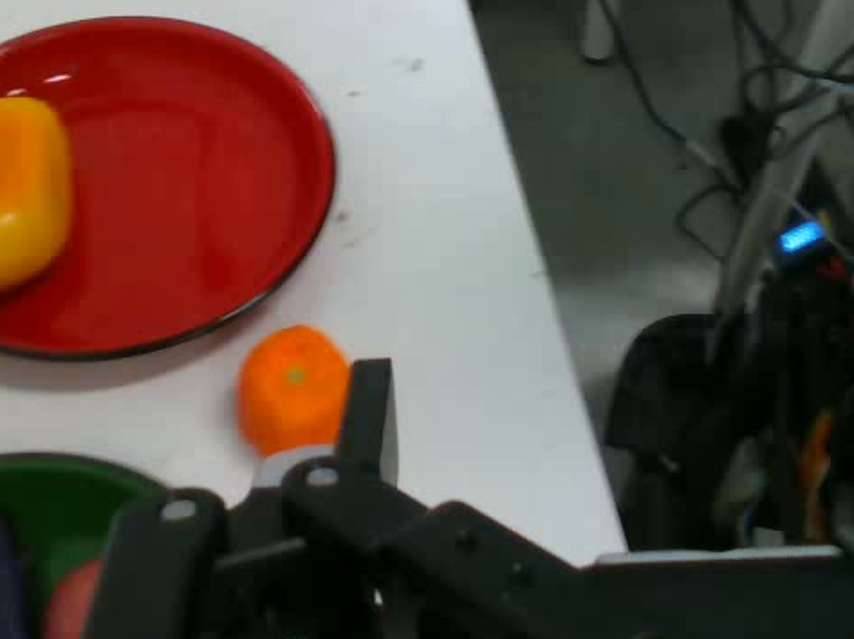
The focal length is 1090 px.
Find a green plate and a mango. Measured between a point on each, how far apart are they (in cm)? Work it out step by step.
Green plate: at (6, 488), depth: about 49.3 cm
Mango: at (6, 195), depth: about 55.8 cm
Difference in the image plane: about 13.7 cm
Depth difference = 55.8 - 49.3 = 6.5 cm
Total distance = sqrt(difference in the image plane^2 + depth difference^2) = sqrt(13.7^2 + 6.5^2) = 15.2 cm
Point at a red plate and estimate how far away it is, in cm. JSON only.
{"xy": [203, 185], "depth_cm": 63.4}
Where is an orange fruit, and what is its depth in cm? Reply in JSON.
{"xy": [295, 388], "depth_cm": 50.5}
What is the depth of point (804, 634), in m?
0.106
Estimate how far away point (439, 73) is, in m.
0.713
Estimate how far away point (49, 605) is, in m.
0.445
